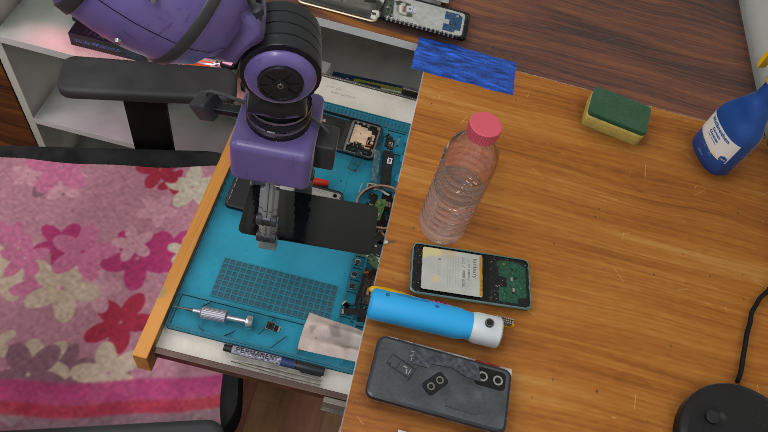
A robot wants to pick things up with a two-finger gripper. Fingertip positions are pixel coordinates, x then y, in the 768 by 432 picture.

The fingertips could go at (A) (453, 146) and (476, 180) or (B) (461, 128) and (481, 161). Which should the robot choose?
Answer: B

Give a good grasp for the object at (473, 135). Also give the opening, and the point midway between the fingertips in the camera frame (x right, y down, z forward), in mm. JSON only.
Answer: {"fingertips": [[454, 132], [502, 152]], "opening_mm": 58, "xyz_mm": [105, -82, 719]}

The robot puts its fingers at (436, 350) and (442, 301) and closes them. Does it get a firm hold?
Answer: Yes

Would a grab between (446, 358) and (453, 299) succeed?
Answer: Yes

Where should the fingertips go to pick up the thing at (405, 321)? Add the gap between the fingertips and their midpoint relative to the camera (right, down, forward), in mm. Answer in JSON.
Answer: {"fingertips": [[418, 291], [448, 356]], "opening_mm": 89, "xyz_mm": [59, 130, 775]}

